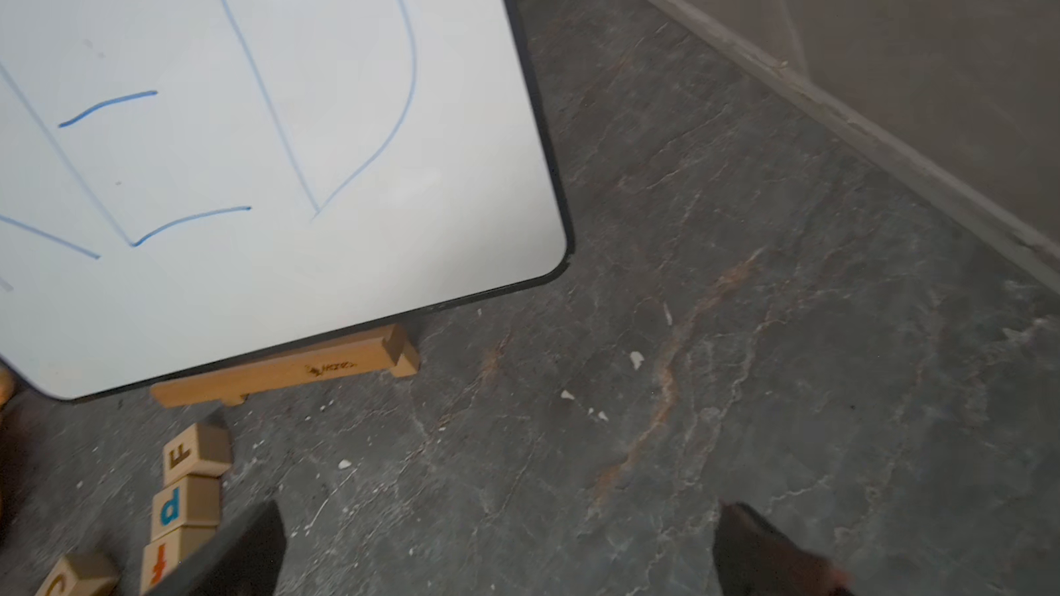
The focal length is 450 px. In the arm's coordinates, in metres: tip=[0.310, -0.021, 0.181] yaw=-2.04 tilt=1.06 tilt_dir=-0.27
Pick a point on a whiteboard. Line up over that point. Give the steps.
Whiteboard: pixel (215, 158)
Spot straight below the gripper: (612, 550)
Offset right in the picture: about -0.168 m
Offset up in the picture: about 0.161 m
Picture right, in the arm's axes = (cos(yaw), sin(yaw)) = (cos(-2.04), sin(-2.04)) = (-0.452, -0.892)
Picture up, in the arm's axes = (-sin(yaw), cos(yaw)) = (0.892, -0.452)
Move = offset right * picture right + offset up * picture up = -0.168 * (-0.452, -0.892) + 0.161 * (0.892, -0.452) = (0.220, 0.077) m
Target = tip + move = (0.310, -0.021) + (0.220, 0.077) = (0.530, 0.056) m
Distance to move = sqrt(0.220^2 + 0.077^2) = 0.233 m
Lined up before the move (within 0.02 m)? 0.233 >= 0.02, so no
